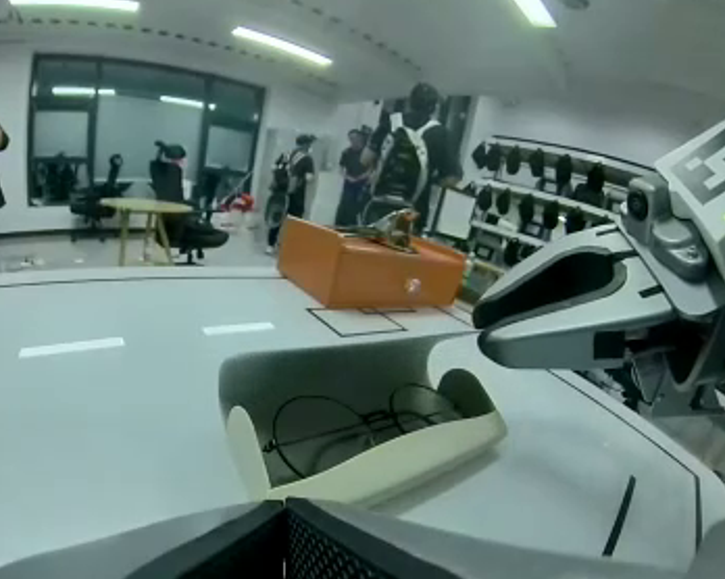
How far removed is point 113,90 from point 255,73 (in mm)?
2068

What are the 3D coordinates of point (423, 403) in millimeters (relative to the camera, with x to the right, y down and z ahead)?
(43, 74, 203)

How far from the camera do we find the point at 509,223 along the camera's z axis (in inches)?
121.12

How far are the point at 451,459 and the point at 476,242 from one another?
3.43 meters

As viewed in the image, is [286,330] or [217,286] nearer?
[286,330]

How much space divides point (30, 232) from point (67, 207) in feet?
2.13

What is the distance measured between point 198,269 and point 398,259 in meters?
0.26

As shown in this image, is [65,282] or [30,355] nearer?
[30,355]

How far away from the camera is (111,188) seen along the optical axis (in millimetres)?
3290

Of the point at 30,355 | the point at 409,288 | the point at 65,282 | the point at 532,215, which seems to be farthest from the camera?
the point at 532,215

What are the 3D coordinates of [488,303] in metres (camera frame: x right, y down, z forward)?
(0.083, 0.007, 0.208)

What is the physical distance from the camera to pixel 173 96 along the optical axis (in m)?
3.69

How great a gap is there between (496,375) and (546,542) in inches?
7.41

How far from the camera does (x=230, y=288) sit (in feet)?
1.11

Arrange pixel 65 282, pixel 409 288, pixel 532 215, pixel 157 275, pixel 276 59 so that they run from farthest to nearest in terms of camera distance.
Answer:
pixel 276 59, pixel 532 215, pixel 409 288, pixel 157 275, pixel 65 282

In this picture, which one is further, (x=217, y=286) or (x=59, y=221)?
(x=59, y=221)

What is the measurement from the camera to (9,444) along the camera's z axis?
76 mm

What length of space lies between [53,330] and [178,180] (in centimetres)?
268.4

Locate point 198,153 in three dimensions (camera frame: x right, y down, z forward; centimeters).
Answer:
(-231.9, -213.4, 418.2)

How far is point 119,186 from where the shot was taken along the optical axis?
11.051ft

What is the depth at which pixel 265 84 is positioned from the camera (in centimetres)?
441.9

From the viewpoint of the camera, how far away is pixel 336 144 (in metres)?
5.26

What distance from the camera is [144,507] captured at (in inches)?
3.35
